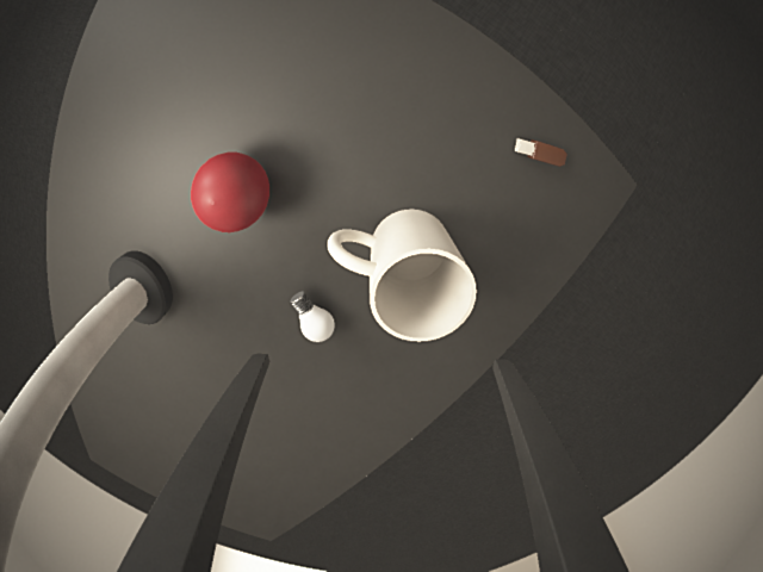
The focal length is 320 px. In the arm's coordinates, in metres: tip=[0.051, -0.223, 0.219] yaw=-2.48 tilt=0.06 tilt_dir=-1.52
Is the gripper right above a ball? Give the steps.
Ball: pixel (230, 192)
Spot straight below the gripper: (378, 236)
Offset right in the picture ≈ -0.108 m
Offset up in the picture ≈ 0.057 m
Picture right, in the arm's axes = (cos(yaw), sin(yaw)) = (cos(-2.48), sin(-2.48)) = (-0.789, -0.614)
Picture up, in the arm's axes = (-sin(yaw), cos(yaw)) = (0.614, -0.789)
Move = offset right × picture right + offset up × picture up = -0.108 × (-0.789, -0.614) + 0.057 × (0.614, -0.789) = (0.120, 0.021) m
Target = tip + move = (0.051, -0.223) + (0.120, 0.021) = (0.171, -0.202) m
Distance to move = √(0.120² + 0.021²) = 0.122 m
Lined up (within 0.02 m)? 0.122 ≥ 0.02, so no
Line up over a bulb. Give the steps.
Bulb: pixel (312, 318)
Spot straight below the gripper: (378, 236)
Offset right in the picture ≈ -0.062 m
Offset up in the picture ≈ -0.075 m
Picture right, in the arm's axes = (cos(yaw), sin(yaw)) = (cos(-2.48), sin(-2.48)) = (-0.789, -0.614)
Picture up, in the arm's axes = (-sin(yaw), cos(yaw)) = (0.614, -0.789)
Move = offset right × picture right + offset up × picture up = -0.062 × (-0.789, -0.614) + (-0.075) × (0.614, -0.789) = (0.003, 0.097) m
Target = tip + move = (0.051, -0.223) + (0.003, 0.097) = (0.054, -0.126) m
Distance to move = √(0.003² + 0.097²) = 0.097 m
Lined up before moving (within 0.02 m)? 0.097 ≥ 0.02, so no
